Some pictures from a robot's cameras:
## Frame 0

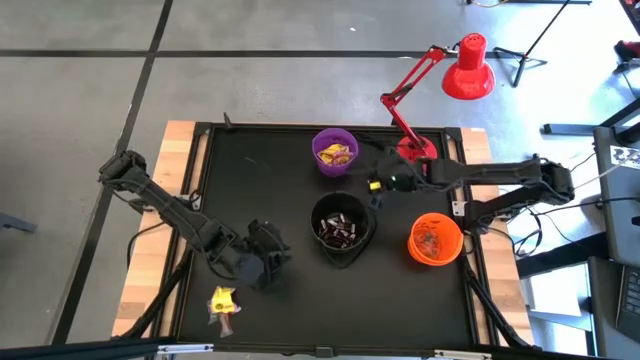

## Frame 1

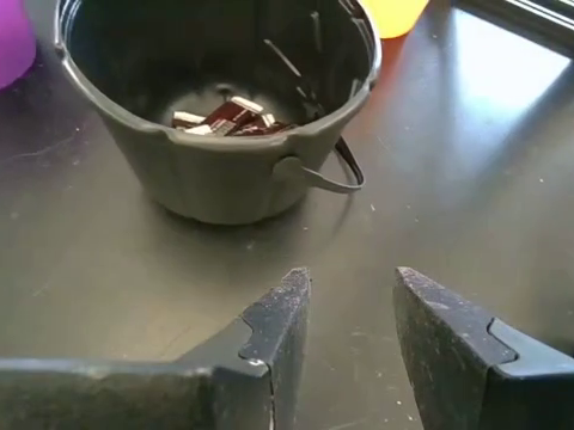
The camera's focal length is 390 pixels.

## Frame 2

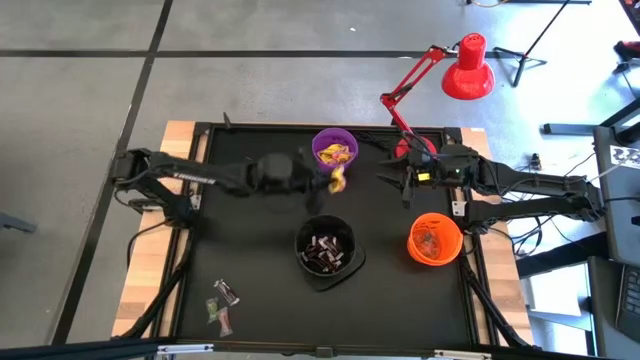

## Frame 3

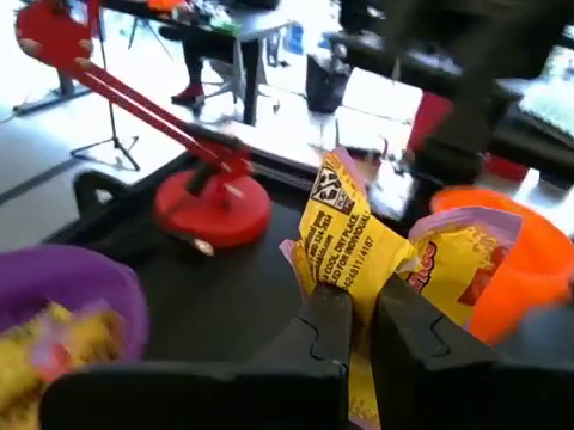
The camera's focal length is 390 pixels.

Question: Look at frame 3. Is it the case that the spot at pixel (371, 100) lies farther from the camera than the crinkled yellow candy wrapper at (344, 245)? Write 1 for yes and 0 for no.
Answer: 1

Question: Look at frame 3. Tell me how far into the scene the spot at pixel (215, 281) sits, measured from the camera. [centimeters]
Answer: 42.9

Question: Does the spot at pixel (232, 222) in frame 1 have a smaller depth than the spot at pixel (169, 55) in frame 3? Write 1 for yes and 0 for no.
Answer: 1

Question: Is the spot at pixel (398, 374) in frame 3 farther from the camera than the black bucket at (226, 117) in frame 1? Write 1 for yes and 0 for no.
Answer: 0

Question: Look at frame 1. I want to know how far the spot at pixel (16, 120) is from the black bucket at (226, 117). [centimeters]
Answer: 17.3

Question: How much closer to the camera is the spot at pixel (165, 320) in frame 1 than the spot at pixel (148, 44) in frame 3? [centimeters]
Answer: 301.6

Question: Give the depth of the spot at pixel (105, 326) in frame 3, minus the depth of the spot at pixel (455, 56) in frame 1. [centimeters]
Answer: -17.6

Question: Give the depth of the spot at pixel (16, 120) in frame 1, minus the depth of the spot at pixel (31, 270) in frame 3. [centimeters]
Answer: 5.4

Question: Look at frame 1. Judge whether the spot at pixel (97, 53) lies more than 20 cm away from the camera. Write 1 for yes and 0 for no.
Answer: 1

